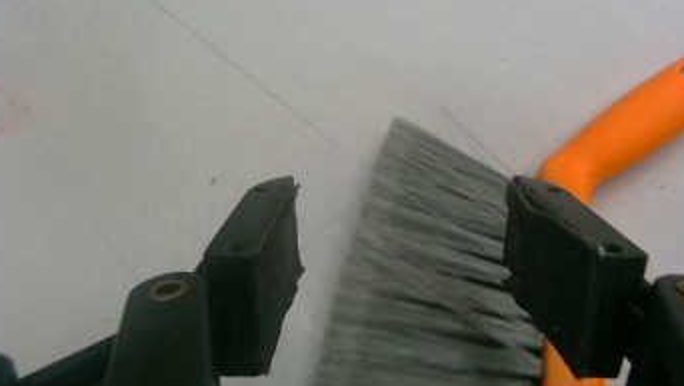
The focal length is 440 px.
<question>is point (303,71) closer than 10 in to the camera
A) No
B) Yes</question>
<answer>B) Yes</answer>
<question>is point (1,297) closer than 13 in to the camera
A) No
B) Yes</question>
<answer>B) Yes</answer>
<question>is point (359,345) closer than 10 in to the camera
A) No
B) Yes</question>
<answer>B) Yes</answer>
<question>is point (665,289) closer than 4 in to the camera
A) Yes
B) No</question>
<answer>A) Yes</answer>
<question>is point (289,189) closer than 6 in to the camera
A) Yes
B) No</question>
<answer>A) Yes</answer>
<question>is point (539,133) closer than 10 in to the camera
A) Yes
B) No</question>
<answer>A) Yes</answer>
